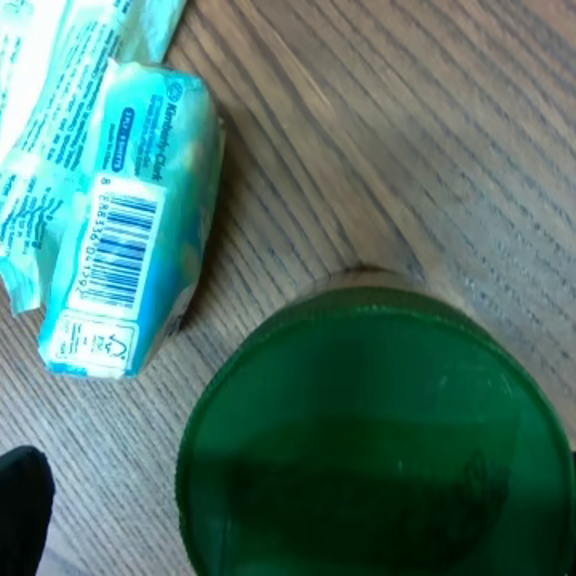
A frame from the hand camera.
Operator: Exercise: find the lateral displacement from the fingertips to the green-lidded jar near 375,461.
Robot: About 11 mm right.
